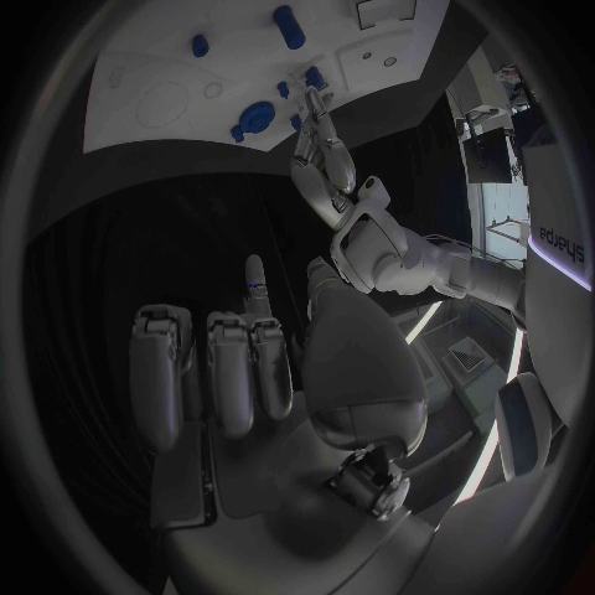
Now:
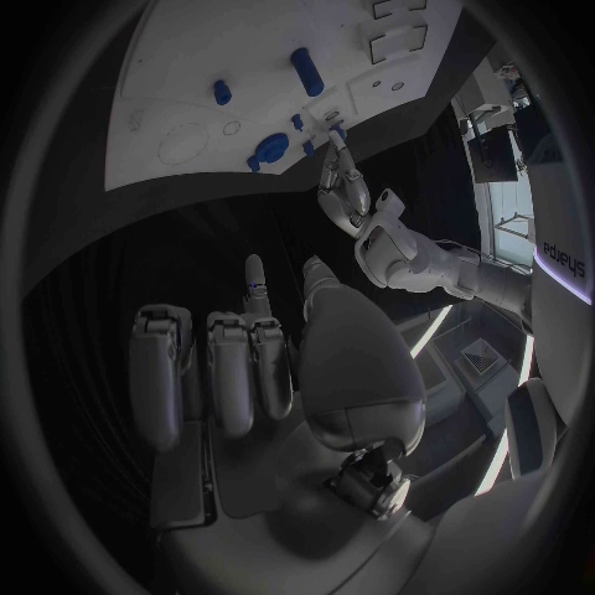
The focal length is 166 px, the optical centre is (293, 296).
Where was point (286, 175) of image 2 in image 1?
[274, 153]
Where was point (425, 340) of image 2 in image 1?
[413, 336]
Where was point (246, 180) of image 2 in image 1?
[230, 155]
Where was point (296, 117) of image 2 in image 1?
[283, 84]
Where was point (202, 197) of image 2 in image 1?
[185, 169]
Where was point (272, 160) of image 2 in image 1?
[256, 131]
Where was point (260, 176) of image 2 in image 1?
[246, 151]
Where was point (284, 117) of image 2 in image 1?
[269, 82]
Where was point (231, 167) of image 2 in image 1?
[213, 137]
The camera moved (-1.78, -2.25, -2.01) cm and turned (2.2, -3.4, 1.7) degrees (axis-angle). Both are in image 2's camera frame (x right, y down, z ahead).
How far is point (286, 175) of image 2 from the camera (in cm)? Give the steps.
Same point in image 1: (274, 153)
Lens distortion: too large to triangulate
Depth ~ 44.3 cm
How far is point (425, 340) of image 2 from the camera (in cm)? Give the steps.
Same point in image 1: (413, 336)
Lens distortion: too large to triangulate
Depth ~ 139.9 cm
